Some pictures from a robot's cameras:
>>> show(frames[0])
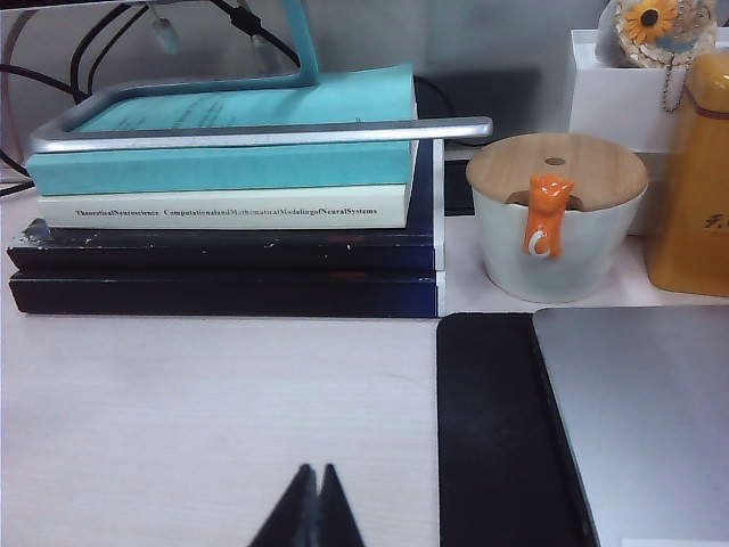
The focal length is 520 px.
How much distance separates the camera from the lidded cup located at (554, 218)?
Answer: 27.3 cm
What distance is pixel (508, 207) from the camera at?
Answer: 29.4 cm
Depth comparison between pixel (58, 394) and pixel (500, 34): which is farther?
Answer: Pixel (500, 34)
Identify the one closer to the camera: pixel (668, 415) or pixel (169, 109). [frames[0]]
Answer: Pixel (668, 415)
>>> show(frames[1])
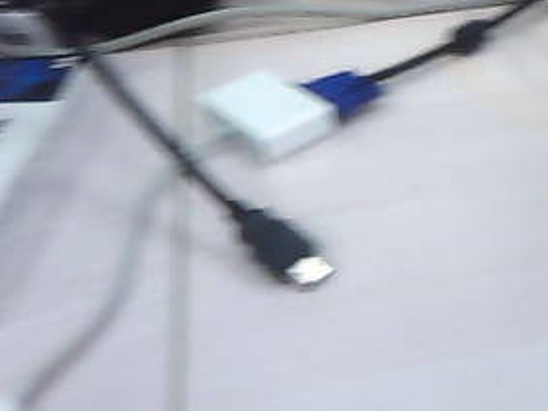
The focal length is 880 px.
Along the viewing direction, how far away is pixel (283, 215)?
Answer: 37.6 cm
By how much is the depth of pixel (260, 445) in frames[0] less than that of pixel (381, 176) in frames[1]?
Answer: 12.8 cm
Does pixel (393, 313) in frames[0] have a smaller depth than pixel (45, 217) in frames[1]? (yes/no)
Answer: Yes
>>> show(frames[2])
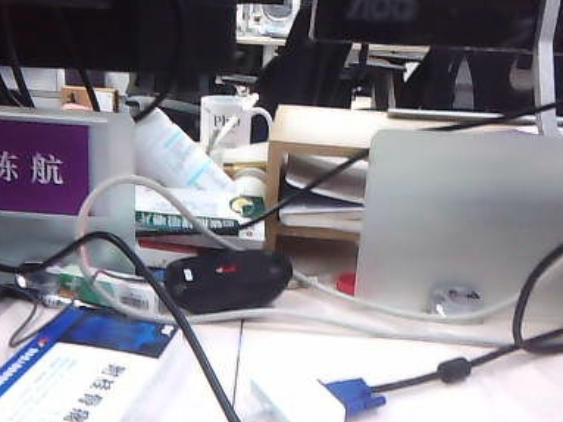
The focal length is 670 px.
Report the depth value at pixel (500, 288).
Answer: 58.6 cm
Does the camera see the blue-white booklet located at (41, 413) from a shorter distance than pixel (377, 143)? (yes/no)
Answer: Yes
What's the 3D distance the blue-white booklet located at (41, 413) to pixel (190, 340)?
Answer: 9.6 cm
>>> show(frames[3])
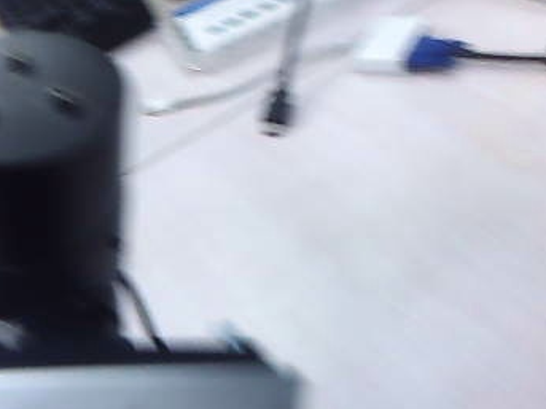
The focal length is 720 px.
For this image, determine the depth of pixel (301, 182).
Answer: 49.6 cm
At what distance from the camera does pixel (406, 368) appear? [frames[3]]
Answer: 37.6 cm
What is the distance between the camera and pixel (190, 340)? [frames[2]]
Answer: 40.6 cm
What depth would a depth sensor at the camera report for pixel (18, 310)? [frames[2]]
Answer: 54.8 cm
